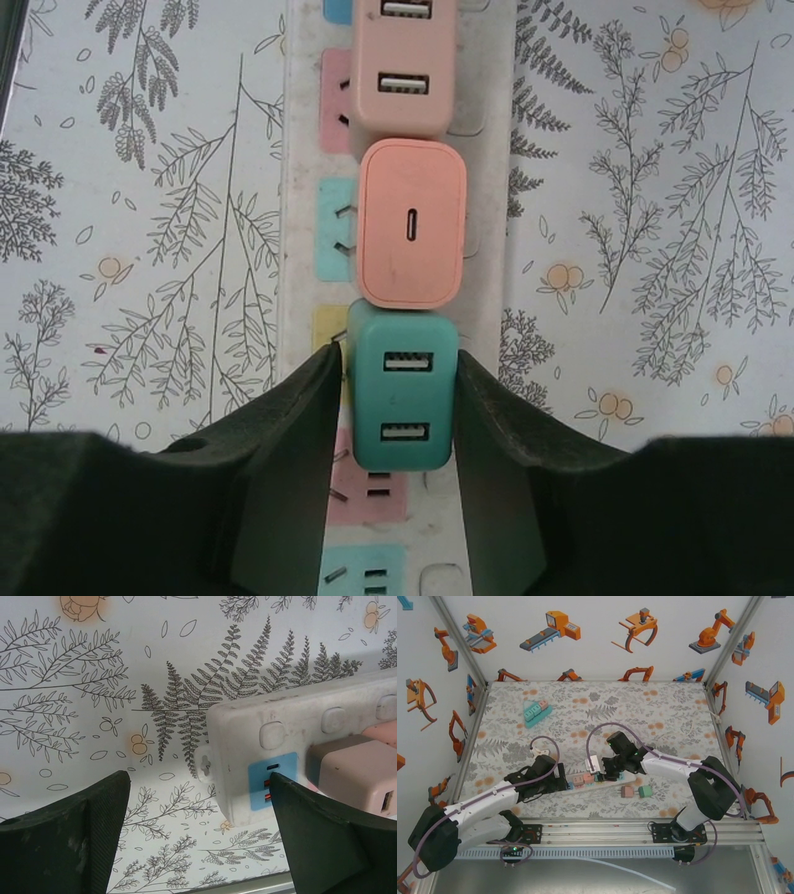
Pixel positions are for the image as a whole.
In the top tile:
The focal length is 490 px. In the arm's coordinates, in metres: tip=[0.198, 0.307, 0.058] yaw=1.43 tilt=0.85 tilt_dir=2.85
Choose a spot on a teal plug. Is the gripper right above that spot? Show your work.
Teal plug: pixel (402, 405)
Where the gripper would land: (393, 358)
Error right in the image ≈ -0.002 m
Error up in the image ≈ -0.007 m
Image right, in the arm's axes = (cos(yaw), sin(yaw)) = (cos(1.43), sin(1.43)) = (0.140, 0.990)
Image up, in the arm's axes = (-sin(yaw), cos(yaw)) = (-0.990, 0.140)
Move = error right × image right + error up × image up = -0.002 × (0.140, 0.990) + (-0.007) × (-0.990, 0.140) = (0.007, -0.003) m
Goal = tip + move = (0.198, 0.307) + (0.007, -0.003) = (0.205, 0.304) m
Distance to move = √(0.007² + (-0.003)²) = 0.008 m
Lined up (within 0.02 m)? 0.008 < 0.02, so yes
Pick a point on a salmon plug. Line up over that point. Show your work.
Salmon plug: pixel (412, 224)
Where the gripper would land: (393, 358)
Error right in the image ≈ 0.000 m
Error up in the image ≈ 0.038 m
Image right, in the arm's axes = (cos(yaw), sin(yaw)) = (cos(1.43), sin(1.43)) = (0.140, 0.990)
Image up, in the arm's axes = (-sin(yaw), cos(yaw)) = (-0.990, 0.140)
Move = error right × image right + error up × image up = 0.000 × (0.140, 0.990) + 0.038 × (-0.990, 0.140) = (-0.038, 0.005) m
Goal = tip + move = (0.198, 0.307) + (-0.038, 0.005) = (0.160, 0.312) m
Distance to move = √((-0.038)² + 0.005²) = 0.038 m
Lined up before the move (within 0.02 m)? 0.038 ≥ 0.02, so no
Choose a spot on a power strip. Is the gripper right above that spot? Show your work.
Power strip: pixel (486, 248)
Where the gripper would land: (393, 358)
Error right in the image ≈ 0.034 m
Error up in the image ≈ 0.035 m
Image right, in the arm's axes = (cos(yaw), sin(yaw)) = (cos(1.43), sin(1.43)) = (0.140, 0.990)
Image up, in the arm's axes = (-sin(yaw), cos(yaw)) = (-0.990, 0.140)
Move = error right × image right + error up × image up = 0.034 × (0.140, 0.990) + 0.035 × (-0.990, 0.140) = (-0.030, 0.039) m
Goal = tip + move = (0.198, 0.307) + (-0.030, 0.039) = (0.168, 0.346) m
Distance to move = √((-0.030)² + 0.039²) = 0.049 m
Lined up (within 0.02 m)? 0.049 ≥ 0.02, so no
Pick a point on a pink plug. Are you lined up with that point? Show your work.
Pink plug: pixel (400, 62)
Where the gripper would land: (393, 358)
Error right in the image ≈ -0.005 m
Error up in the image ≈ 0.076 m
Image right, in the arm's axes = (cos(yaw), sin(yaw)) = (cos(1.43), sin(1.43)) = (0.140, 0.990)
Image up, in the arm's axes = (-sin(yaw), cos(yaw)) = (-0.990, 0.140)
Move = error right × image right + error up × image up = -0.005 × (0.140, 0.990) + 0.076 × (-0.990, 0.140) = (-0.076, 0.006) m
Goal = tip + move = (0.198, 0.307) + (-0.076, 0.006) = (0.122, 0.313) m
Distance to move = √((-0.076)² + 0.006²) = 0.076 m
Lined up (within 0.02 m)? 0.076 ≥ 0.02, so no
